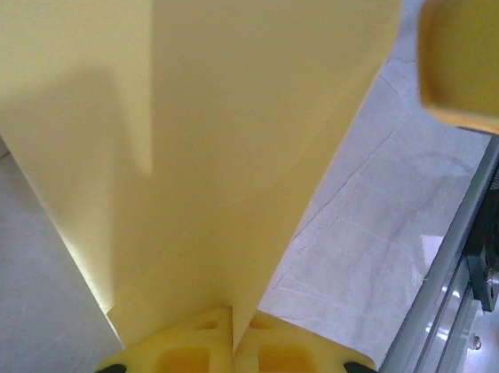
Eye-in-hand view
To point the jaws dead-on at the paper at 217,141, how much should they move horizontally and vertically in the tool frame (cm)? left: 0.4 / up: 4.4
Is the paper at 217,141 beyond where the jaws end up after a 1 cm advance along their pointing direction? Answer yes or no. Yes
